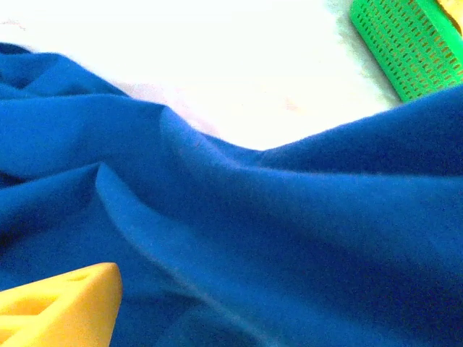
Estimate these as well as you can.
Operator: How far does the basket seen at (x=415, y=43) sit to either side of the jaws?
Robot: 0.205 meters to the right
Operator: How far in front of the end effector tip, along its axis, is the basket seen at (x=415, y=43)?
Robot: about 0.274 meters
